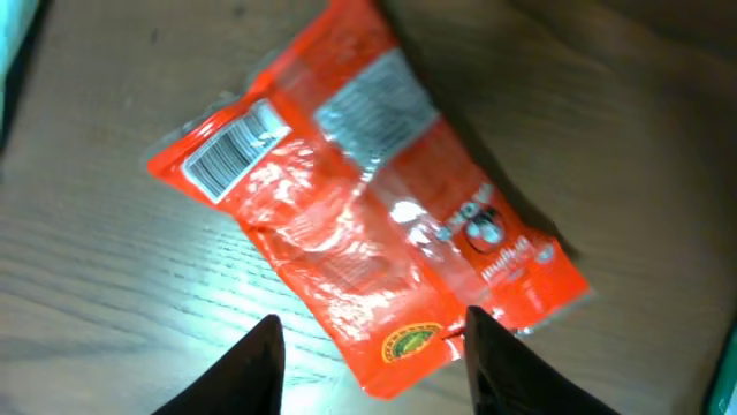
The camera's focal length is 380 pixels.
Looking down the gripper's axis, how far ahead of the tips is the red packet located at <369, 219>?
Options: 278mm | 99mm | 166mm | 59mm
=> 59mm
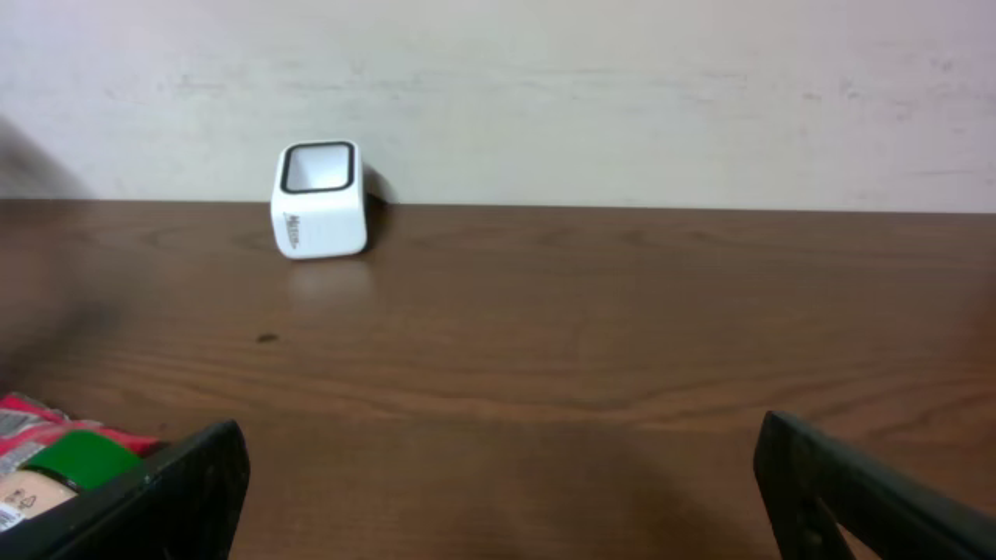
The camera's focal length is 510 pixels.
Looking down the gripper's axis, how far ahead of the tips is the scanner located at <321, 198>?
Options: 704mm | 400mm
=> 400mm
